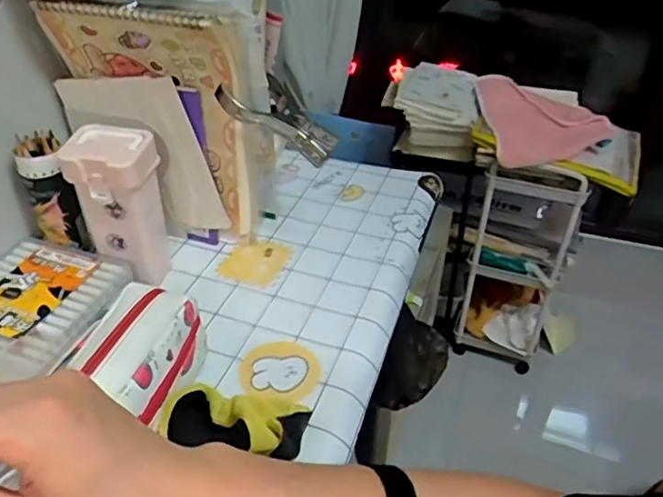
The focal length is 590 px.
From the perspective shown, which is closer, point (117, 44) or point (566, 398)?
point (117, 44)

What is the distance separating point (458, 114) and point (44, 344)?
1.038 metres

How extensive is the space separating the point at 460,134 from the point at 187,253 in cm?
78.0

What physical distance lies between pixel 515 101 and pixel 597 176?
0.245 metres

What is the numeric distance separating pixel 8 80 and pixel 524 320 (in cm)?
133.3

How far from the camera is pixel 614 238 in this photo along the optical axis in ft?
6.234

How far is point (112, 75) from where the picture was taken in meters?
0.654

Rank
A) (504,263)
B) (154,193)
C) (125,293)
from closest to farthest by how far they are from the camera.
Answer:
(125,293) < (154,193) < (504,263)

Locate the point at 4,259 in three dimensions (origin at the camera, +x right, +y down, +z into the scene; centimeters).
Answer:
(-35.9, 1.2, 64.6)

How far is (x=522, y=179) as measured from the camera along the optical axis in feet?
4.316

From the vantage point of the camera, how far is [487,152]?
4.284 feet

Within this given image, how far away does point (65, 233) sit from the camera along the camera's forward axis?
0.664m

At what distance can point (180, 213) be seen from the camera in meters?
0.735

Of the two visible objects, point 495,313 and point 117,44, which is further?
point 495,313

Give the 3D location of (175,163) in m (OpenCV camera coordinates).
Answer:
(-0.180, -0.098, 0.681)

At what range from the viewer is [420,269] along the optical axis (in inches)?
44.83

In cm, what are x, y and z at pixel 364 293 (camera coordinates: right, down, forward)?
(3.8, 5.3, 69.0)

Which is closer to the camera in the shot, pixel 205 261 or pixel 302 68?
pixel 205 261

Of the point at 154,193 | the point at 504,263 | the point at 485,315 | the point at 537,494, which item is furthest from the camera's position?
the point at 485,315

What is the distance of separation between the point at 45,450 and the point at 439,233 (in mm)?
1084

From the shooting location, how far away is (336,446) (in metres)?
0.536

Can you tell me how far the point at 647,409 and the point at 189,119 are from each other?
5.279 feet

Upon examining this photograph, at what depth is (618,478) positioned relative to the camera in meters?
1.722
